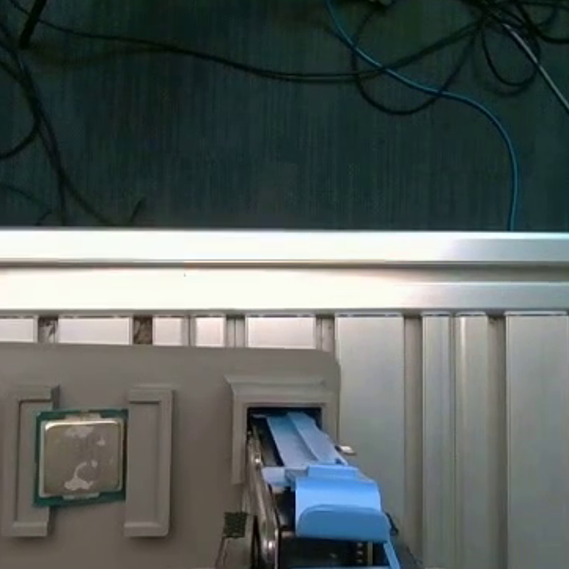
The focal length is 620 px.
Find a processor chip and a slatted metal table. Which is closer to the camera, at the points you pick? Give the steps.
Processor chip: pixel (82, 456), depth ≈ 24.9 cm
Slatted metal table: pixel (536, 433), depth ≈ 28.7 cm
Depths: 24.9 < 28.7
Closer to the camera: processor chip
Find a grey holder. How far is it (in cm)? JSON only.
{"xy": [194, 385], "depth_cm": 26.2}
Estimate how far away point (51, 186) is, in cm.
108.7
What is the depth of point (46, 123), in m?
1.090
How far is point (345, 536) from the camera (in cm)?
12.1
